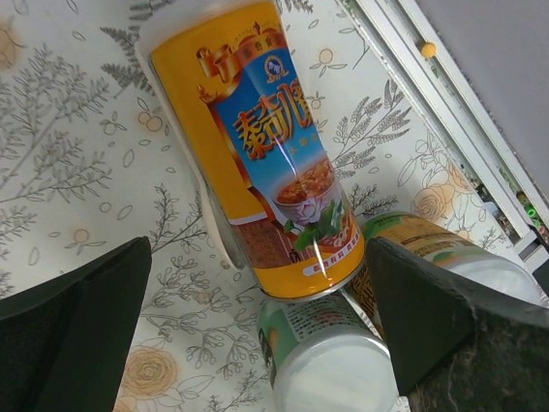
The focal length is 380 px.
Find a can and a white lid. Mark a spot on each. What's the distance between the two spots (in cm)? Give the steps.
Can: at (217, 61), depth ≈ 15.0 cm
White lid: at (211, 2), depth ≈ 14.5 cm
Offset across the image ≈ 2.1 cm
Depth offset = 15.0 − 14.5 = 0.5 cm
Straight-line distance = √(offset across the image² + depth offset²) = √(2.1² + 0.5²) = 2.2 cm
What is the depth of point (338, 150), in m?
0.24
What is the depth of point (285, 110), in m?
0.16
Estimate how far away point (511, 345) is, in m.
0.06
